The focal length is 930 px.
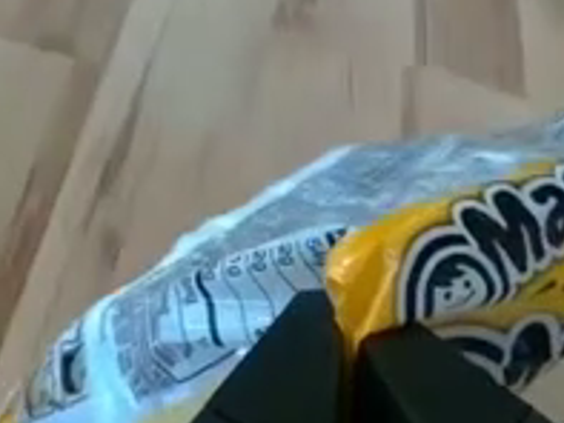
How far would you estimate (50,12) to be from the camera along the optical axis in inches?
10.59

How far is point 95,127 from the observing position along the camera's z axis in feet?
0.811

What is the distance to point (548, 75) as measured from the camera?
1.046ft

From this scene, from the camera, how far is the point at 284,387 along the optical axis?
0.079 metres

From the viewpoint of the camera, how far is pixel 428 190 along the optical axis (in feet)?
0.385

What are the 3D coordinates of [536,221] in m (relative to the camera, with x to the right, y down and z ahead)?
(0.031, 0.001, 0.116)

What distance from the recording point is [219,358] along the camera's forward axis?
0.366 feet

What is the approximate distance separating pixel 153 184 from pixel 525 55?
0.496 feet

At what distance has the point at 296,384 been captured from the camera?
8.0 cm

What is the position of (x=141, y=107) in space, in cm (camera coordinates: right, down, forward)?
(-3.9, -2.9, 25.7)

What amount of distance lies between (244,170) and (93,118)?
0.142 feet

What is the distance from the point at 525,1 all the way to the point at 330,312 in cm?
27.3

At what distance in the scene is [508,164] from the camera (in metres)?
0.123

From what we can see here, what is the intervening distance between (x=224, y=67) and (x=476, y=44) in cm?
9.5

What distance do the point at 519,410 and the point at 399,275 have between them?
0.096ft

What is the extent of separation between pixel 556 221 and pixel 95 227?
13.5cm

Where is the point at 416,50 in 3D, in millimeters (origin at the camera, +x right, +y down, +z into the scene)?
(44, -54, 307)

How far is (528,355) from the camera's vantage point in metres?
0.115
